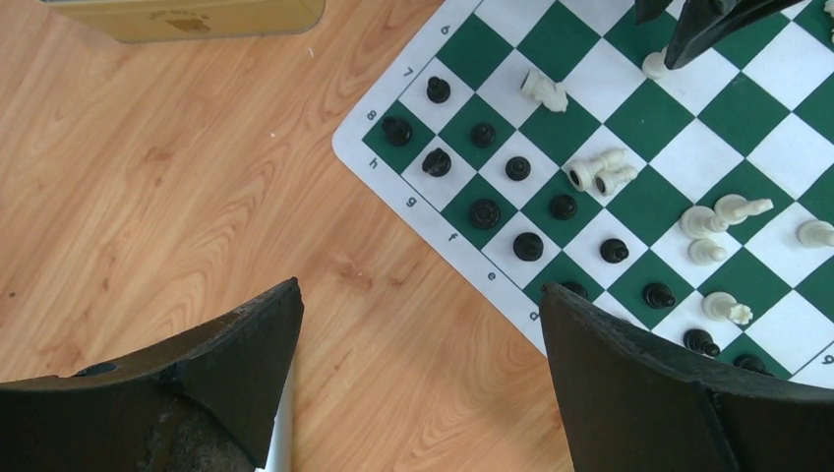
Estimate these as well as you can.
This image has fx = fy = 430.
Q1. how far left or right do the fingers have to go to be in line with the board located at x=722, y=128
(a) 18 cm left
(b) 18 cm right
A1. (b)

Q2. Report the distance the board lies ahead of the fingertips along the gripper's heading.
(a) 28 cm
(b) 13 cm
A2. (b)

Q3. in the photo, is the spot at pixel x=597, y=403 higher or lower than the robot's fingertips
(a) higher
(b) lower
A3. (b)

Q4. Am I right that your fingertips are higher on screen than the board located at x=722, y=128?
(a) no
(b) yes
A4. (a)

